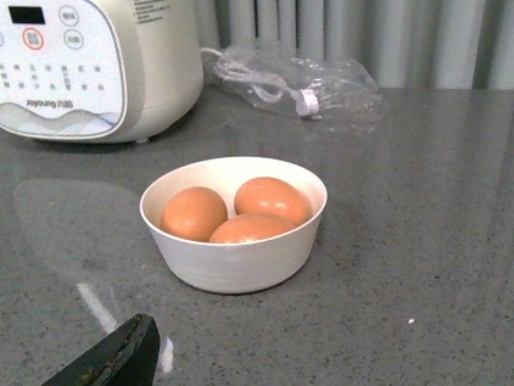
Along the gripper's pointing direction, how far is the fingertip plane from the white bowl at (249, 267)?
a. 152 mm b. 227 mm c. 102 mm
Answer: a. 152 mm
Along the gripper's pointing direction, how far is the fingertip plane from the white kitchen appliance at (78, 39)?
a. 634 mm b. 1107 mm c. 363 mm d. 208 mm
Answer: c. 363 mm
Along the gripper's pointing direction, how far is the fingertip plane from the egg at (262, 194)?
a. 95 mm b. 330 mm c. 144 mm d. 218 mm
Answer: d. 218 mm
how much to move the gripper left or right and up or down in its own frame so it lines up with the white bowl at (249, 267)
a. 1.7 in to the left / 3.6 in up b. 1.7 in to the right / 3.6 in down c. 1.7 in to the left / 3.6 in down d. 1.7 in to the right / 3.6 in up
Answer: c. 1.7 in to the left / 3.6 in down
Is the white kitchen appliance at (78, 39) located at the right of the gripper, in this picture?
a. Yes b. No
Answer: b. No
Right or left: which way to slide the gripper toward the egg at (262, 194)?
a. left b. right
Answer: a. left
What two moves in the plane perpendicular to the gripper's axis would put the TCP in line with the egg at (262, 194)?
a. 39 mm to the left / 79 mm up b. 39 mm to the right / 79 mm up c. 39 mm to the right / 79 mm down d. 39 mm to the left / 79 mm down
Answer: d. 39 mm to the left / 79 mm down
